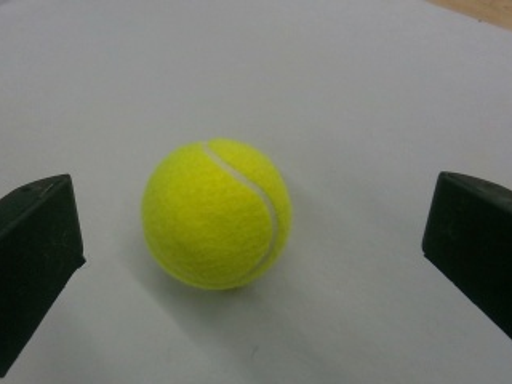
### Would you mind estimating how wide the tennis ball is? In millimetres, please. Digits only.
60

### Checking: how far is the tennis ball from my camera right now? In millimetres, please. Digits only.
128

